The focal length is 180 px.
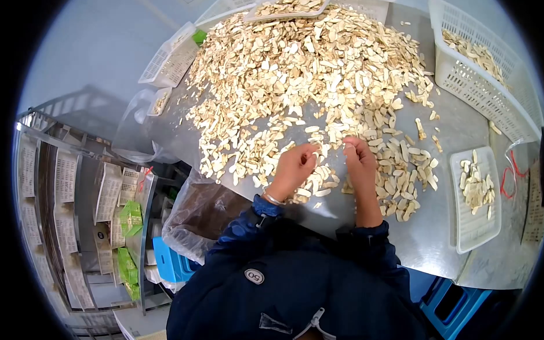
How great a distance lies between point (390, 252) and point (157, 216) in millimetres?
2088

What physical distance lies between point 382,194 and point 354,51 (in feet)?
1.276

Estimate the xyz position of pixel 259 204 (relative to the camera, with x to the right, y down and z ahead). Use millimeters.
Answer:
(-26, 73, 369)

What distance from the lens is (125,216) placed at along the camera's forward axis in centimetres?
117.5

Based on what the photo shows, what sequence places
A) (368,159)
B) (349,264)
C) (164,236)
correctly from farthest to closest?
1. (164,236)
2. (368,159)
3. (349,264)

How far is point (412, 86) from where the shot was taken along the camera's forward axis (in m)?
0.369

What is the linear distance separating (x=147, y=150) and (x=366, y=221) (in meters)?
1.768

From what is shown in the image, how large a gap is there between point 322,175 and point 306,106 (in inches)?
8.46

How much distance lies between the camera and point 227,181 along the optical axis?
0.576 meters

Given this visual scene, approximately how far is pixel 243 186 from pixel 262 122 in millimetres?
211

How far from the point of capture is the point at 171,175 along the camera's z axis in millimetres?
2176

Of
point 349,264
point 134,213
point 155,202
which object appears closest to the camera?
point 349,264

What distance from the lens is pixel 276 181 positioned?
0.380 m

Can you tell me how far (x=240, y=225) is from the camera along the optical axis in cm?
37.5

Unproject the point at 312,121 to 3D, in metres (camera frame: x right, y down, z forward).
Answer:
(0.116, -0.139, 0.485)

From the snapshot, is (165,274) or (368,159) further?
(165,274)

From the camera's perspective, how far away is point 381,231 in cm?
29.7

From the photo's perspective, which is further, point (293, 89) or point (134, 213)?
point (134, 213)

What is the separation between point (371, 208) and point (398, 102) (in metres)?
0.317

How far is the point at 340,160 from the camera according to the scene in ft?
1.408

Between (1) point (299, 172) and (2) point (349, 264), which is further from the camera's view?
(1) point (299, 172)

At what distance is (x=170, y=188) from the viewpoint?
1.952m

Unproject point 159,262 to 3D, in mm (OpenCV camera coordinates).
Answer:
(-959, 768, 1114)
